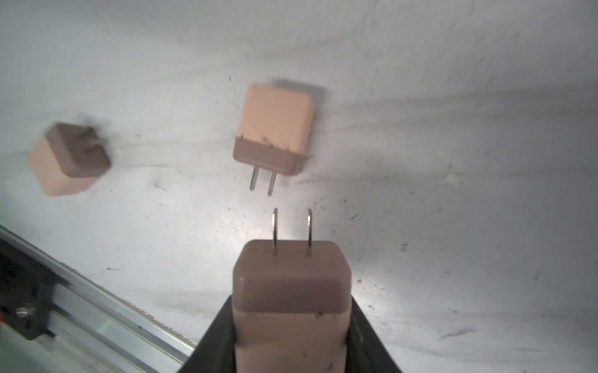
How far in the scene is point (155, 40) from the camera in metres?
0.162

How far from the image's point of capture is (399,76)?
0.129m

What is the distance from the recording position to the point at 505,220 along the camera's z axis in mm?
122

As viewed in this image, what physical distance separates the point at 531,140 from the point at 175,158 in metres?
0.230

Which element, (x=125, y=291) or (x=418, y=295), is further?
(x=125, y=291)

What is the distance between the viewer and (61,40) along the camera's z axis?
182 mm

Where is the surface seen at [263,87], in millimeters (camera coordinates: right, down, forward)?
(-16, -53, 121)

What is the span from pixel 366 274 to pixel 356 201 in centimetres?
4.7

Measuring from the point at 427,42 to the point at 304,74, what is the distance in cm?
7.5

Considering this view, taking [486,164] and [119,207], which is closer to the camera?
[486,164]

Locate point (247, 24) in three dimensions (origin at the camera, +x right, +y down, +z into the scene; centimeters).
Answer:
(-3.1, -10.6, 14.6)

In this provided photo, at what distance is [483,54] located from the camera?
11.9 centimetres

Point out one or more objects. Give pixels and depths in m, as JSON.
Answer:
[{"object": "held plug", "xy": [291, 267], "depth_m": 0.071}]

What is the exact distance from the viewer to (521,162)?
118 mm

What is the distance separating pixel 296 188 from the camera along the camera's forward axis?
0.479 feet

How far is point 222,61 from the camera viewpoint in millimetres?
152

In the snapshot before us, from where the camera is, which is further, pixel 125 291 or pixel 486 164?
pixel 125 291

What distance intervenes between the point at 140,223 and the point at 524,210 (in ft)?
0.874
